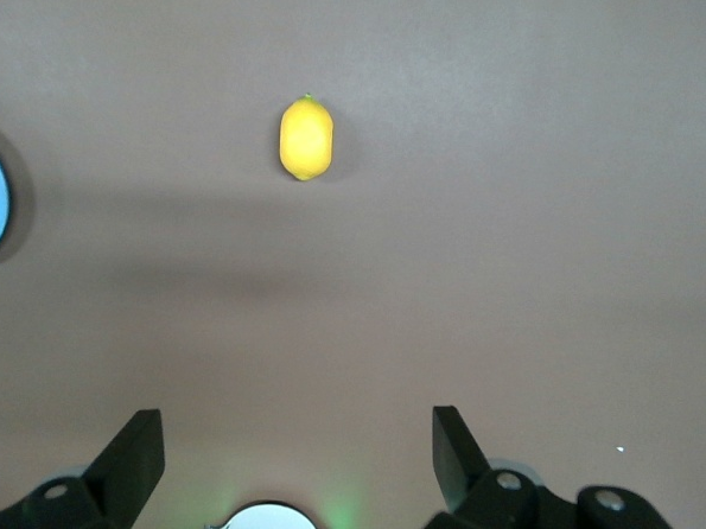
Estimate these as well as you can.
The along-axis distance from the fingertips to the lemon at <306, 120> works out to 0.325 m.
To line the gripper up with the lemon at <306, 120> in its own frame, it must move 0.152 m up.
